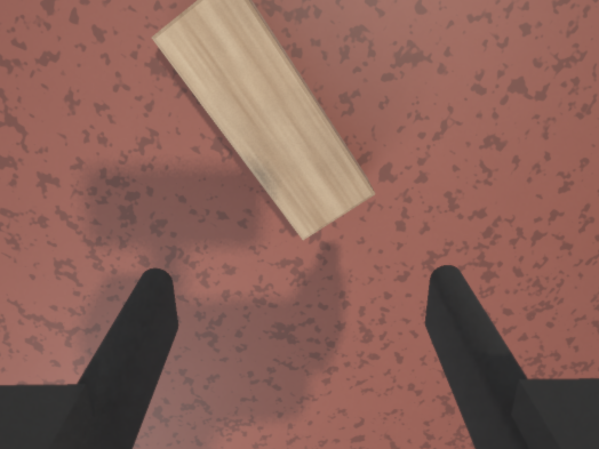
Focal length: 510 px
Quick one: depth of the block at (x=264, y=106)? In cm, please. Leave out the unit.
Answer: 21.8
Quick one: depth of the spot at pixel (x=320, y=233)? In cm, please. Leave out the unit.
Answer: 27.2
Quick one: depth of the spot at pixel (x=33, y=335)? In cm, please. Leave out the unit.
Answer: 29.3
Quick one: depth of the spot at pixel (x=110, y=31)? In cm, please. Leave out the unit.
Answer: 23.5
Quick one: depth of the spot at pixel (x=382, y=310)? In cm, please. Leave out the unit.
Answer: 29.1
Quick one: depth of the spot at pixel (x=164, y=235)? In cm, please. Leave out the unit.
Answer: 27.2
